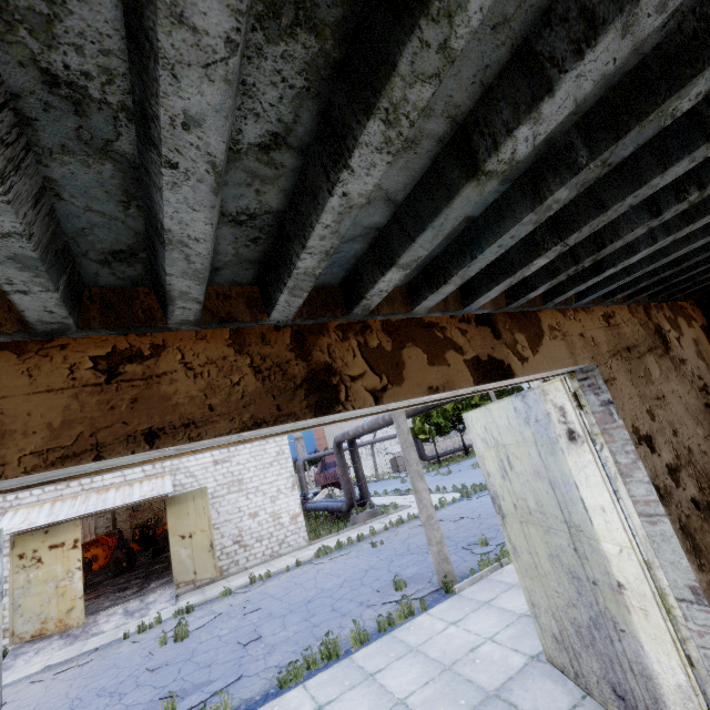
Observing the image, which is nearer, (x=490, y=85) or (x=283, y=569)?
(x=490, y=85)

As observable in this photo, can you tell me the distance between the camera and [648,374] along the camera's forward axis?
3.90m

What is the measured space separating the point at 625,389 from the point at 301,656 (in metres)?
8.45

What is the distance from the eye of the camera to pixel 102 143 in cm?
104

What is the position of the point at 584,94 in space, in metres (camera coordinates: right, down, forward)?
(0.72, -0.82, 1.12)

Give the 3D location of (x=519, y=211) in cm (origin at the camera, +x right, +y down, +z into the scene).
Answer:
(81, -71, 175)

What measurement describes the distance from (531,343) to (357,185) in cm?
258

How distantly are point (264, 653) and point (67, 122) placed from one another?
35.0 feet

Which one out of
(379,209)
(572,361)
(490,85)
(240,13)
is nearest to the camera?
(240,13)

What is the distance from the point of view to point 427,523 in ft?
31.3

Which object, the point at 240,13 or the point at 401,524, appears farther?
the point at 401,524

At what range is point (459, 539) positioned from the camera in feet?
42.2

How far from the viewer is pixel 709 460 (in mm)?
3795

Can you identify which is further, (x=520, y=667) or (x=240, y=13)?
(x=520, y=667)

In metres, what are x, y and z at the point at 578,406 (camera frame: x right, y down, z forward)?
(2.32, 0.53, 3.68)

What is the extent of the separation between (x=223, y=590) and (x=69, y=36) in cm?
1682

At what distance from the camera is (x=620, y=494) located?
11.3ft

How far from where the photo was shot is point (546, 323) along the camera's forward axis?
11.2ft

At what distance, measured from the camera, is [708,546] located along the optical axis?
10.6ft

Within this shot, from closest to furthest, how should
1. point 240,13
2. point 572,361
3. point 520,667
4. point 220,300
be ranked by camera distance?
point 240,13 < point 220,300 < point 572,361 < point 520,667

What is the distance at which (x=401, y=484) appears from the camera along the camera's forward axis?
36500mm

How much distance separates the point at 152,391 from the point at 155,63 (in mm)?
1409

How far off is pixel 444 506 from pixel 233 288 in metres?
20.1
